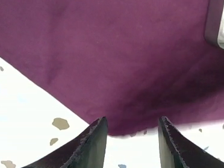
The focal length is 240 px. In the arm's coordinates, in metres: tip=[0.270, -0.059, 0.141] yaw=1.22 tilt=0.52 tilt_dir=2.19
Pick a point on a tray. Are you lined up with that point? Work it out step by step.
Tray: at (212, 18)
Spot straight below the gripper: (101, 57)
Error right in the image ≈ 0.127 m
Error up in the image ≈ 0.039 m
Image right, in the arm's axes = (cos(yaw), sin(yaw)) = (cos(1.22), sin(1.22)) = (0.344, 0.939)
Image up, in the arm's axes = (-sin(yaw), cos(yaw)) = (-0.939, 0.344)
Move = error right × image right + error up × image up = 0.127 × (0.344, 0.939) + 0.039 × (-0.939, 0.344) = (0.007, 0.133) m
Goal = tip + move = (0.270, -0.059) + (0.007, 0.133) = (0.277, 0.074) m
Length of the move = √(0.007² + 0.133²) = 0.133 m
Lined up (within 0.02 m)? 0.133 ≥ 0.02, so no
